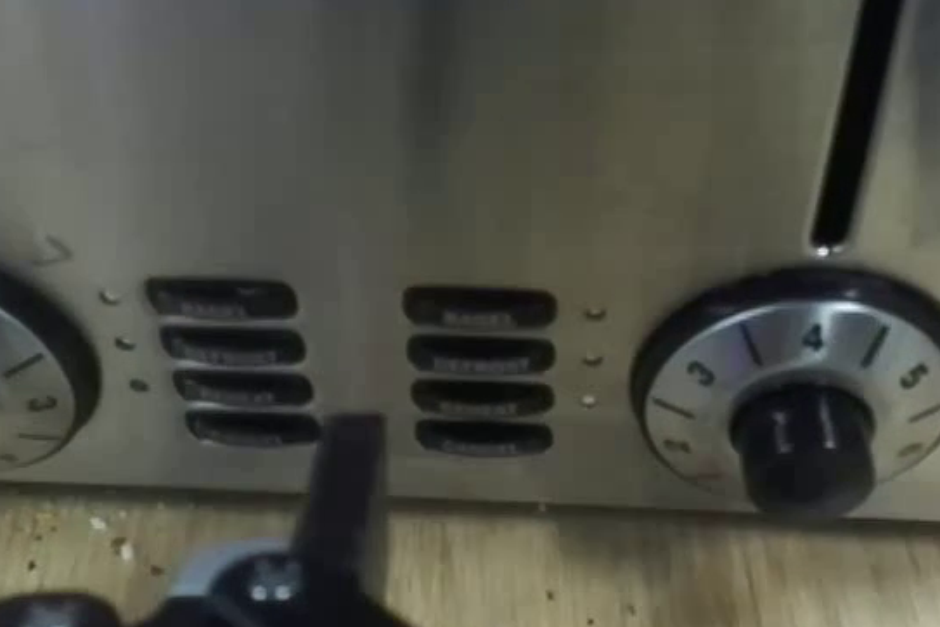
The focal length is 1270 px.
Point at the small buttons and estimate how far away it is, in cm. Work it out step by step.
Position in the image: (482, 354)
Opposite edges: (409, 354), (552, 359)
Size in the image = sqrt((552 - 409)^2 + (359 - 354)^2) = 143 px
Physical size ≈ 2.3 cm
Depth = focal length * physical size / size in the image = 1270 * 2.3 / 143 = 20.4 cm
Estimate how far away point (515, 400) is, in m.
0.206
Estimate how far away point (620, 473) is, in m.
0.220
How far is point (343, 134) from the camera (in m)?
0.171
